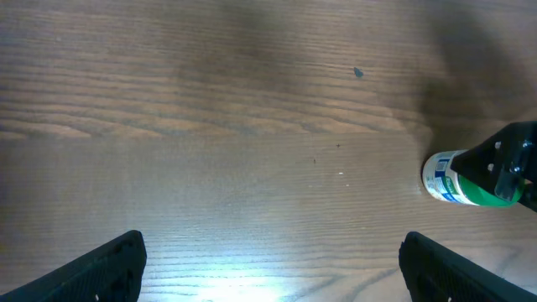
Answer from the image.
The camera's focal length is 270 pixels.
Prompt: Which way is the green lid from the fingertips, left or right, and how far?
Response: 215 mm to the right

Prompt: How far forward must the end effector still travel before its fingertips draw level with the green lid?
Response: 160 mm

